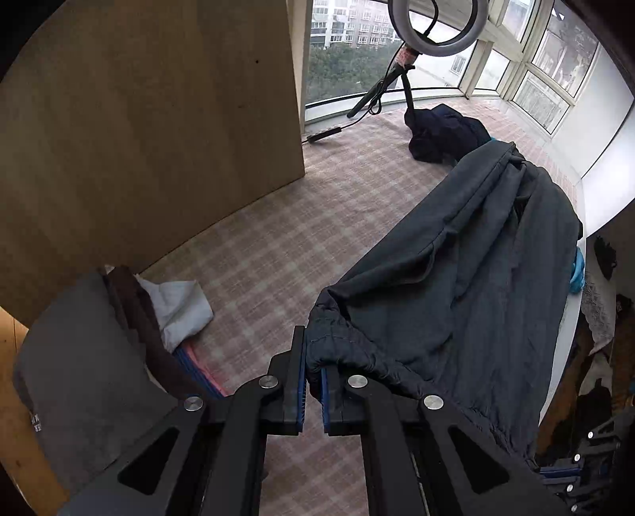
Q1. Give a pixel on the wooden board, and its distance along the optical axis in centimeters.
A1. (139,119), 17 cm

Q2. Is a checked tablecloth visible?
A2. yes

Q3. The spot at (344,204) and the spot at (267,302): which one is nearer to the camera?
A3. the spot at (267,302)

